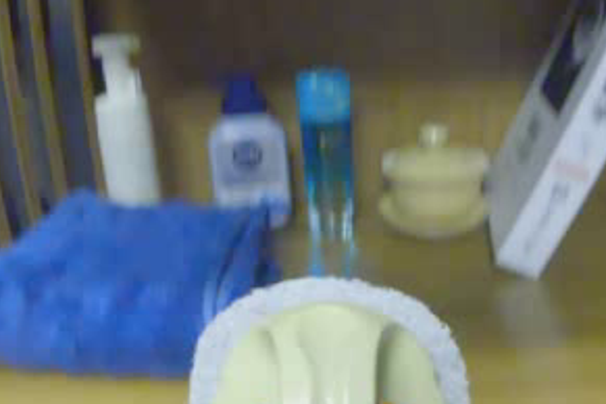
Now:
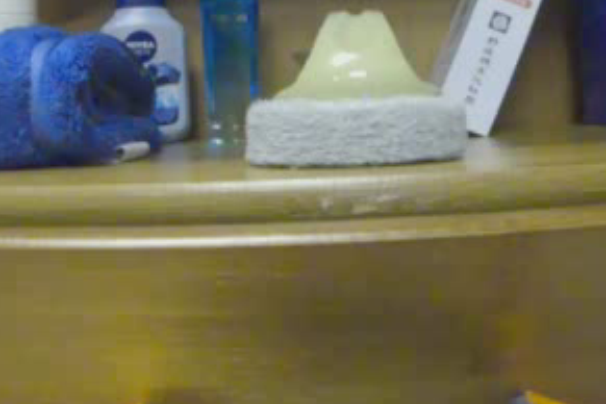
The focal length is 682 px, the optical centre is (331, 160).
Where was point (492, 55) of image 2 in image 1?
[550, 217]
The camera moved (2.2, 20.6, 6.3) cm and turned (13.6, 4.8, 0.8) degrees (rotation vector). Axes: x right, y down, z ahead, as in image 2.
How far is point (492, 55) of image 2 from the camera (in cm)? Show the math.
In image 1: (550, 217)
Lens distortion: too large to triangulate
Depth by eye ≈ 35.6 cm
